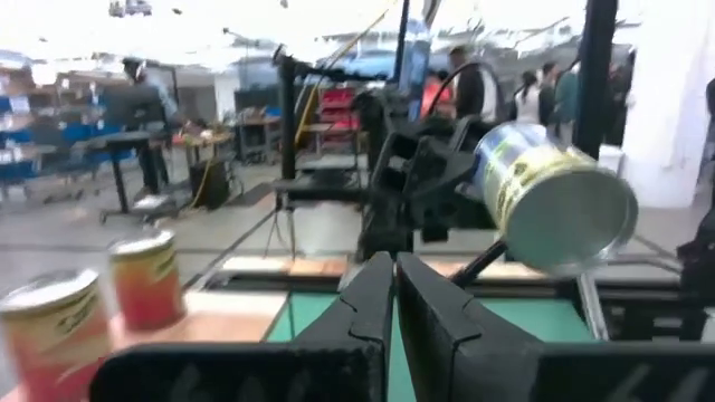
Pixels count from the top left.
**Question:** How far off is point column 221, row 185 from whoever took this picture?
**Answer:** Close to 453.4 cm.

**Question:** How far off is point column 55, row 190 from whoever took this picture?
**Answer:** Close to 465.4 cm.

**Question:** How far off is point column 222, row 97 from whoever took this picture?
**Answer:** Close to 528.6 cm.

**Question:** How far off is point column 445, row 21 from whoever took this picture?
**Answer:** Close to 460.5 cm.

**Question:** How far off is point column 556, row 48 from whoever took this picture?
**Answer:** Close to 451.5 cm.

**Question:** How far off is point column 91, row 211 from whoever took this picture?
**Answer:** Close to 424.4 cm.

